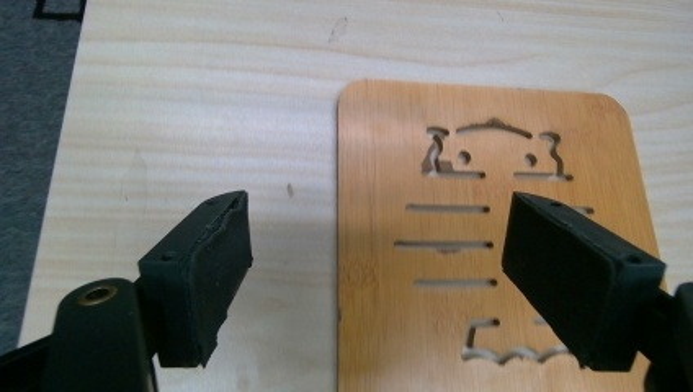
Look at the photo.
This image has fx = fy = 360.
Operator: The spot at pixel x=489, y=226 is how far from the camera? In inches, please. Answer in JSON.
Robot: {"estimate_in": 6.0}
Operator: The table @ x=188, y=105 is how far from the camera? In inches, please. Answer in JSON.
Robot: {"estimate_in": 5.9}
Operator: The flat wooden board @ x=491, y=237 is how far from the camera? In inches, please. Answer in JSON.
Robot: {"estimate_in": 5.9}
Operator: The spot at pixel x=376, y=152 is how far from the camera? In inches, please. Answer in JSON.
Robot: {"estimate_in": 6.1}
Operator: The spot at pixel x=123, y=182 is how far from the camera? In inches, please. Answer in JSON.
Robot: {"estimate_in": 5.4}
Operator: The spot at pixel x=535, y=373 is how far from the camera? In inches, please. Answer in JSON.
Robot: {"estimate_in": 5.5}
